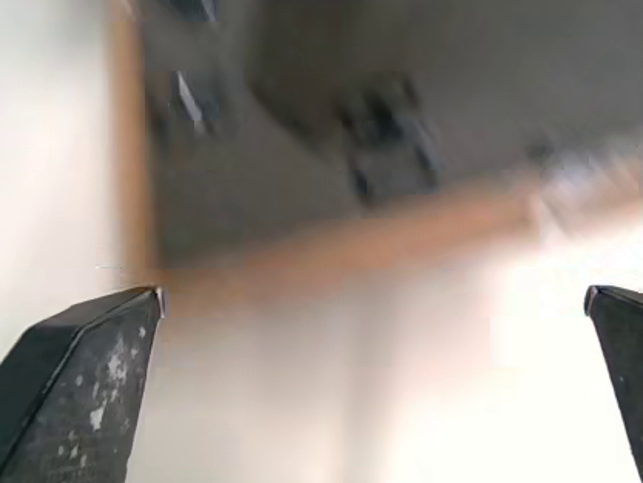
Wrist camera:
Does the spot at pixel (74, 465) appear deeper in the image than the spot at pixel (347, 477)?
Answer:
No
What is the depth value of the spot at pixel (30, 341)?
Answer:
2.9 inches
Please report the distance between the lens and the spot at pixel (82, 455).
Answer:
2.8 inches
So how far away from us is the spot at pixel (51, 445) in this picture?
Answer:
2.5 inches
